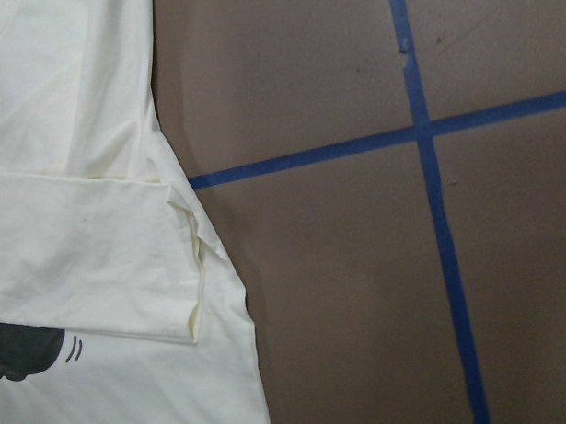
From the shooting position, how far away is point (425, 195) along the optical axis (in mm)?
272

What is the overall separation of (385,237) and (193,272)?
5.55 inches

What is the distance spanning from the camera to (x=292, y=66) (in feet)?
1.002

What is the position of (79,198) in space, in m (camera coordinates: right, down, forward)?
(-0.162, -0.011, 0.341)

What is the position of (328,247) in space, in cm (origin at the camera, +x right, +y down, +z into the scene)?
(3.1, 2.4, 29.0)

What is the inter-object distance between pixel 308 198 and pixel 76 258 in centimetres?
19.9

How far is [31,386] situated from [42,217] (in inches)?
5.54

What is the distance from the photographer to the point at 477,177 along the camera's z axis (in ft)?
0.865

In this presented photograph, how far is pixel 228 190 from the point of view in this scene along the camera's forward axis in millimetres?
315

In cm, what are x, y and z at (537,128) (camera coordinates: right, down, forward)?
(15.4, -5.1, 25.5)

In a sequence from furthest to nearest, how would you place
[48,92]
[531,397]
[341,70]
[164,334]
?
[48,92]
[164,334]
[341,70]
[531,397]

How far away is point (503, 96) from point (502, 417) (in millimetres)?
195

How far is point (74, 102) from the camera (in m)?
0.365

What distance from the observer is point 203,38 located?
33.0 cm

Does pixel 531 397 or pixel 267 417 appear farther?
pixel 267 417

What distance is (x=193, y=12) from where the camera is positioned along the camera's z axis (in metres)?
0.334

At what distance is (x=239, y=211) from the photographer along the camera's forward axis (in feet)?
1.023

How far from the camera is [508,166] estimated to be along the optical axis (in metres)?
0.259

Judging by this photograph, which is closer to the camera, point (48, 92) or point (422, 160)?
point (422, 160)

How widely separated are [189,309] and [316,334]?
0.097m

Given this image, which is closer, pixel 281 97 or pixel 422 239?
pixel 422 239

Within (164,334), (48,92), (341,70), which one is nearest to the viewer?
(341,70)

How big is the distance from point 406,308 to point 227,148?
0.169 metres
